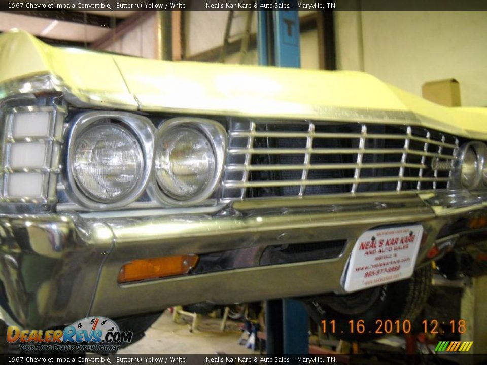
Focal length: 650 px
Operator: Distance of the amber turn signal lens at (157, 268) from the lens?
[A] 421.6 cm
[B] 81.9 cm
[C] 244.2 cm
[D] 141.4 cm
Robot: D
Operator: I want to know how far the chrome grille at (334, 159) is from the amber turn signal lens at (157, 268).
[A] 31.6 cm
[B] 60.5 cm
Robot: B
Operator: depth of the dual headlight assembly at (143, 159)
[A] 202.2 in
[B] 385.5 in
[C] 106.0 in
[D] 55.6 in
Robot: D
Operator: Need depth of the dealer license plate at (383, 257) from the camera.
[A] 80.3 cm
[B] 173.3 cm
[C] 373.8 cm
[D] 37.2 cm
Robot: B
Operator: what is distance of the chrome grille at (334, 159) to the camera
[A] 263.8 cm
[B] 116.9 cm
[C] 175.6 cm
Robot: C
